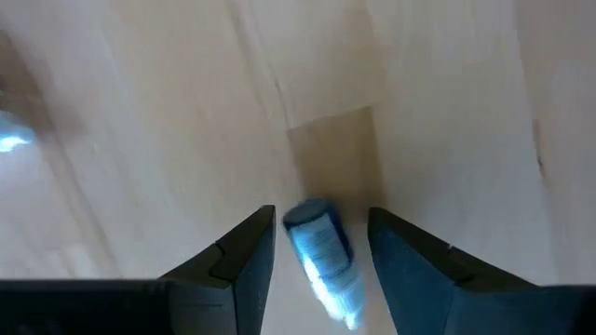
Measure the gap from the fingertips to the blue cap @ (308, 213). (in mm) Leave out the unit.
10
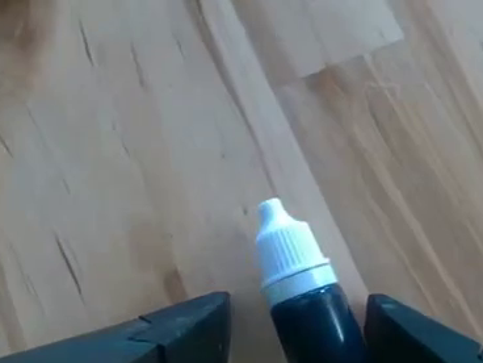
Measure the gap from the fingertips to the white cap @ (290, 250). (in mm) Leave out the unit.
23
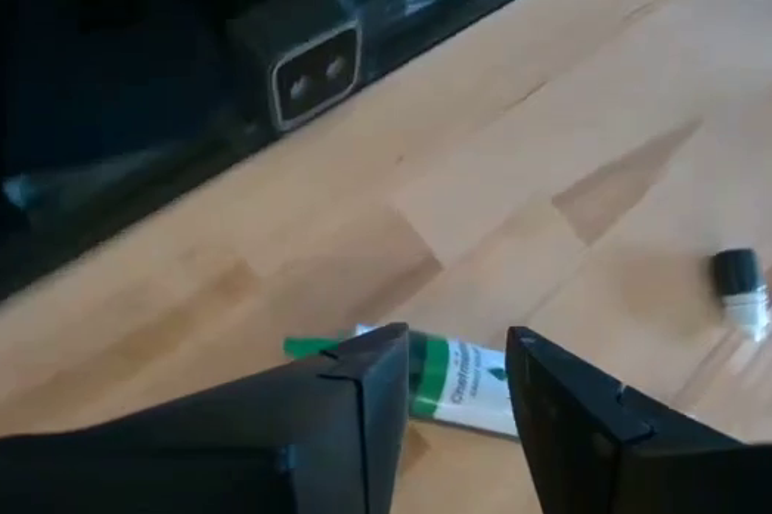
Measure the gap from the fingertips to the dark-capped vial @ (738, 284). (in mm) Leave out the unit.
206
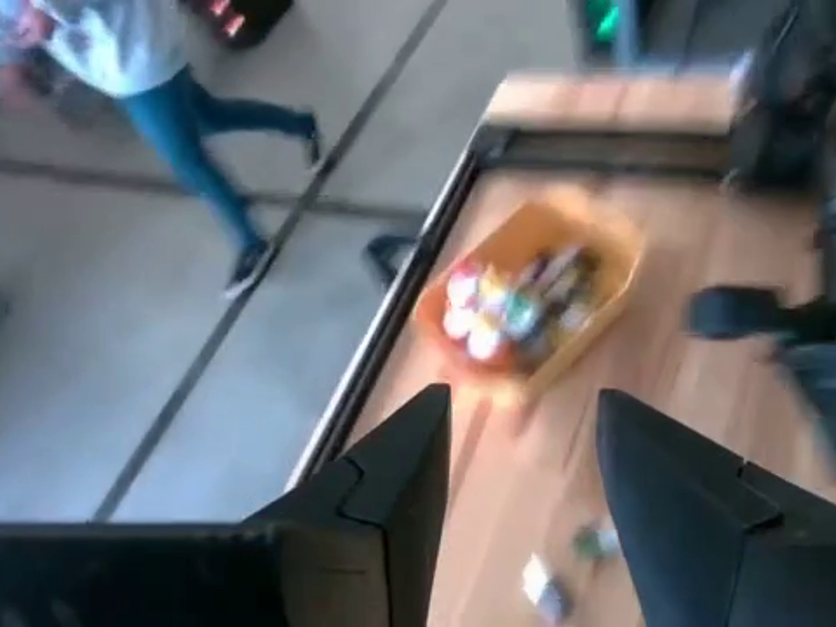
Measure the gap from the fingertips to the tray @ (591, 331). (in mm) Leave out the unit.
428
